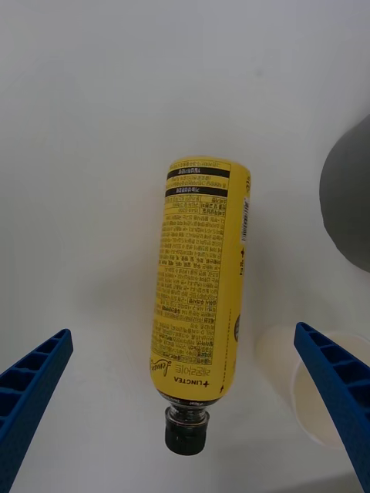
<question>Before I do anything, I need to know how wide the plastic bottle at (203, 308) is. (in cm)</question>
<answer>6.0</answer>
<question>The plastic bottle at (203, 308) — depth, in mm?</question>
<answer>195</answer>
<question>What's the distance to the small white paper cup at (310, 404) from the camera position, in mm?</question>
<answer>190</answer>
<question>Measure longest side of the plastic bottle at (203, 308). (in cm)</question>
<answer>20.3</answer>
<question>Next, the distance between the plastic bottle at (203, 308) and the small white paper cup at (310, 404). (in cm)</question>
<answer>9.1</answer>
